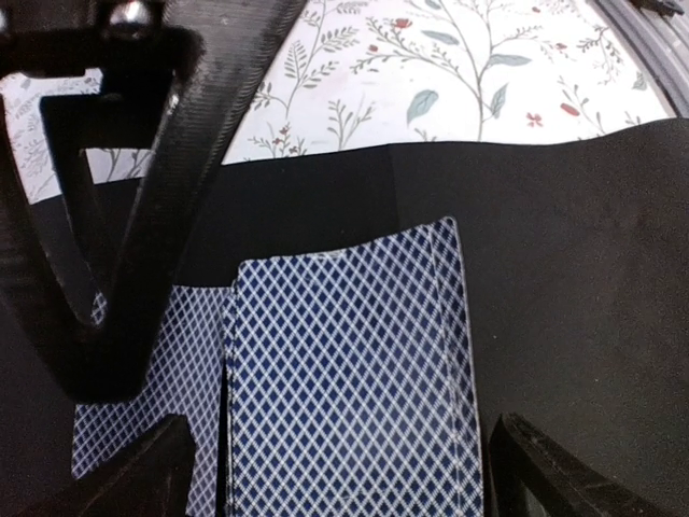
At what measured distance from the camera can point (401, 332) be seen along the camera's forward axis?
0.293ft

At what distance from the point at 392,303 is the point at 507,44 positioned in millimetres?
176

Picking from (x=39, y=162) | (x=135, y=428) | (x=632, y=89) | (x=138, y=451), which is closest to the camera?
(x=138, y=451)

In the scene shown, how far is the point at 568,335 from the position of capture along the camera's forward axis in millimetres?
108

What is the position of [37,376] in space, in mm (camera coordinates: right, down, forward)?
(-142, 57, 124)

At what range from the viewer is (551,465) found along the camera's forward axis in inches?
2.48

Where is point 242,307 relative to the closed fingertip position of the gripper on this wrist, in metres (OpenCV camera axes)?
(-0.030, -0.036, 0.012)

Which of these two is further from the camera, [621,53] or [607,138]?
[621,53]

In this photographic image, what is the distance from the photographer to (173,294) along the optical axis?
12.8cm

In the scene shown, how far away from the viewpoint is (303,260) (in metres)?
0.109

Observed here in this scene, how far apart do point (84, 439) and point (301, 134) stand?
154mm

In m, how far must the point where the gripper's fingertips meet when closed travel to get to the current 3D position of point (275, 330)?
0.036

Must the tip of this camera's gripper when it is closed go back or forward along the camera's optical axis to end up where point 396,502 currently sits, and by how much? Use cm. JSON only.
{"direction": "back", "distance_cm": 2.0}

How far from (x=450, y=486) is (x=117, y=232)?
0.531 ft

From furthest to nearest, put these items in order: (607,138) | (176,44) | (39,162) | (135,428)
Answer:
(39,162)
(607,138)
(135,428)
(176,44)

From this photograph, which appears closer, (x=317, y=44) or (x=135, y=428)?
(x=135, y=428)

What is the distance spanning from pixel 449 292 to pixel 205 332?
3.17 inches

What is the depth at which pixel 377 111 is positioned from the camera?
0.159 meters

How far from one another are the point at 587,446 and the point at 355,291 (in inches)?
3.75

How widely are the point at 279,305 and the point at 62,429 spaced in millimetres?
118

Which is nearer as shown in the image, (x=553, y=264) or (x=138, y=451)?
(x=138, y=451)

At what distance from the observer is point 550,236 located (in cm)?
12.3

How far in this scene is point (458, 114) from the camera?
0.505ft

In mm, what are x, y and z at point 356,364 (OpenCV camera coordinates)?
(4, 28, 90)

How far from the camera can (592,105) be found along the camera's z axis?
5.95 inches

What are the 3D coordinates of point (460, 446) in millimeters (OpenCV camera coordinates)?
(27, 44, 73)

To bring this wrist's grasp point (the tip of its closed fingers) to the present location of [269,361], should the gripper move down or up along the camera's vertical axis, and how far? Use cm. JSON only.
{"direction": "up", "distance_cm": 2.2}
